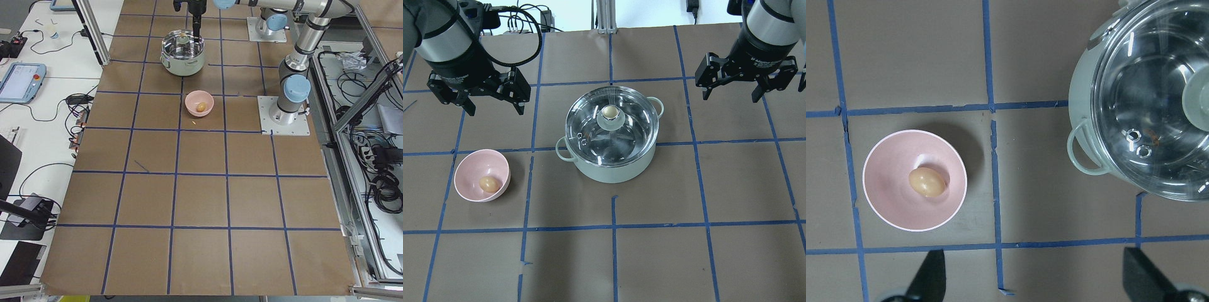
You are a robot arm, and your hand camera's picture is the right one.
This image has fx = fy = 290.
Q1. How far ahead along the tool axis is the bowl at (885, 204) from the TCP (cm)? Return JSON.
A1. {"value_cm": 27.6}

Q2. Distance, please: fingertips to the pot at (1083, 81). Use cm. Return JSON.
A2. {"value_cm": 27.4}

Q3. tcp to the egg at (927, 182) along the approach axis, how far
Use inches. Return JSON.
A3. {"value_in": 11.2}

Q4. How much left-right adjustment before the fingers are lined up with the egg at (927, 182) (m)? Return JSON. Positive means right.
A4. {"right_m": -0.140}

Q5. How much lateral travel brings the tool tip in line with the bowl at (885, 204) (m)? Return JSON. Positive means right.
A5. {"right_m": -0.203}

